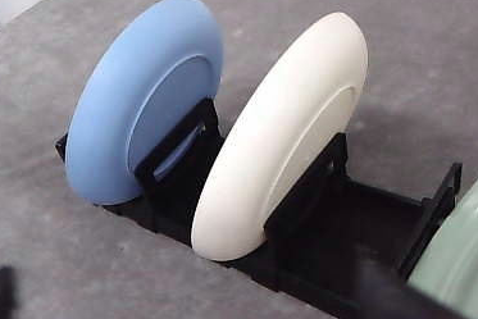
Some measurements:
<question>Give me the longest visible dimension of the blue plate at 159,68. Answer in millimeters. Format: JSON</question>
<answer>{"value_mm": 184}</answer>
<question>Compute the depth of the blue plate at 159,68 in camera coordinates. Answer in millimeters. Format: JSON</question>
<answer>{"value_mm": 438}</answer>
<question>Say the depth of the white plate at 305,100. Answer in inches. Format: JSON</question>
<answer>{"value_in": 13.8}</answer>
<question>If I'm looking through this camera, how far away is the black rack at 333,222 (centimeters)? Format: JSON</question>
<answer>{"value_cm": 47.2}</answer>
